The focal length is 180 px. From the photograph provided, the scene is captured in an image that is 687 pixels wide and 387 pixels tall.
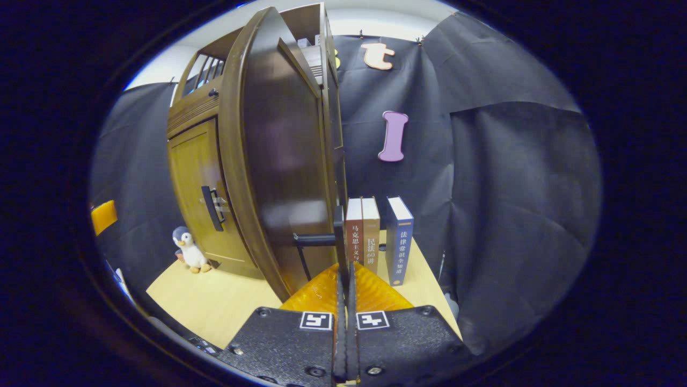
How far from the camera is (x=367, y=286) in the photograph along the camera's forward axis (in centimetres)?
9.7

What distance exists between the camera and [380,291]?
0.089m

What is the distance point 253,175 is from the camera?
0.089m

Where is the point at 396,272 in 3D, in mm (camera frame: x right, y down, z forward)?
(148, 242, 433)

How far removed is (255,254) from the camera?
95mm

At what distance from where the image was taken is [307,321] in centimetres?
5.6

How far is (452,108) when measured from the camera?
0.652 m

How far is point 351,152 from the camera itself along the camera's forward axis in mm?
843

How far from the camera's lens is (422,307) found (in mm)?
60

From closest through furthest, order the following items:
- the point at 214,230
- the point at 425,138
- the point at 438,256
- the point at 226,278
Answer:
the point at 214,230 < the point at 226,278 < the point at 425,138 < the point at 438,256

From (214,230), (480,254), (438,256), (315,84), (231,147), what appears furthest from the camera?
(438,256)

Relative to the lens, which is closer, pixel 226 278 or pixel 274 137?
pixel 274 137

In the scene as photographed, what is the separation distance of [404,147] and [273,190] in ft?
2.819

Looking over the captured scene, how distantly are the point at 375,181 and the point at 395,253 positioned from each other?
56.0cm

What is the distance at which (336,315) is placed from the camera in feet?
0.217

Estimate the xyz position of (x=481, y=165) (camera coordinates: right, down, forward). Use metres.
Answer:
(0.612, -0.165, 0.574)

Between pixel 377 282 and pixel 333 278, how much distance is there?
3.1 cm

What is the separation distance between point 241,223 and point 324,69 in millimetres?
367

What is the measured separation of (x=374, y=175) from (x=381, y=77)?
0.638 meters

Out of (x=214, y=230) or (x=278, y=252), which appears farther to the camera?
(x=214, y=230)

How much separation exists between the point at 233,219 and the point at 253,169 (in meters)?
0.406

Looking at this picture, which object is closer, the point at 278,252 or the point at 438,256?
the point at 278,252

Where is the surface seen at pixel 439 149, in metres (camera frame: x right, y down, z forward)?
(0.532, -0.309, 0.816)
